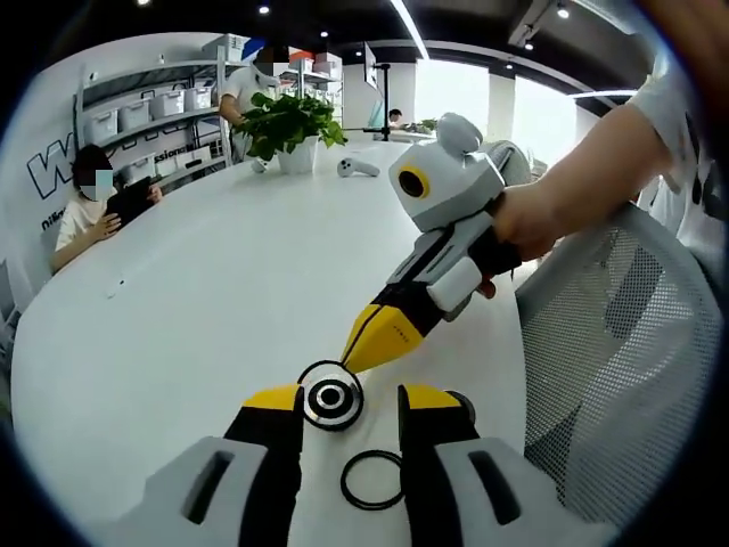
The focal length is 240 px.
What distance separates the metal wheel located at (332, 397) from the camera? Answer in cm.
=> 15.1 centimeters
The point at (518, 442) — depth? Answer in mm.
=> 126 millimeters
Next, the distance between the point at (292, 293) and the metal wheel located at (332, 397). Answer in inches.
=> 5.7 inches
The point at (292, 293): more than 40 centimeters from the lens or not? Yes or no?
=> no
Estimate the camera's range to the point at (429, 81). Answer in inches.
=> 136.9 inches
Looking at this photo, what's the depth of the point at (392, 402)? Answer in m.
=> 0.167 meters
